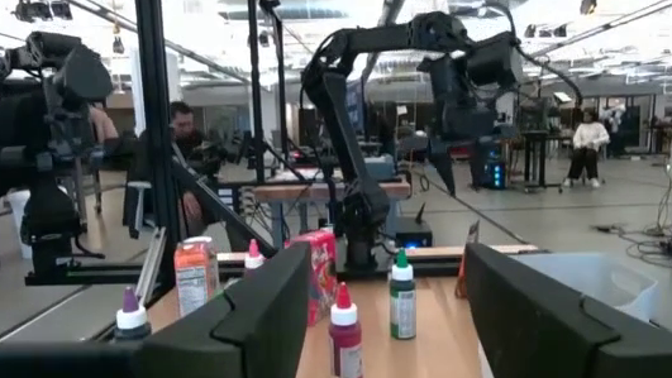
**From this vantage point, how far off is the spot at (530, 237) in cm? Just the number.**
342.9

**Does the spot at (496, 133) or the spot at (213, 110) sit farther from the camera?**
spot at (213, 110)

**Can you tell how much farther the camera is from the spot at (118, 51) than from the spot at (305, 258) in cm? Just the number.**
444.3

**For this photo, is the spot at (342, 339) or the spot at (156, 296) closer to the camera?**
spot at (342, 339)

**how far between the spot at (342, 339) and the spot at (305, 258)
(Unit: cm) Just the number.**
34.5

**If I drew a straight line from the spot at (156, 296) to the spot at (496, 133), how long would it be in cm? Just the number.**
63.4

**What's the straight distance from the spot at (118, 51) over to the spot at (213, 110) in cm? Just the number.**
114.3

